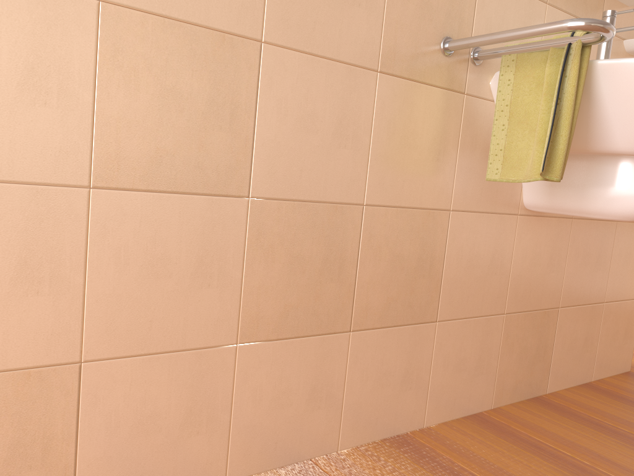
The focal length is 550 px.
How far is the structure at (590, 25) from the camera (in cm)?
109.7
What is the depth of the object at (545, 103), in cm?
114.1
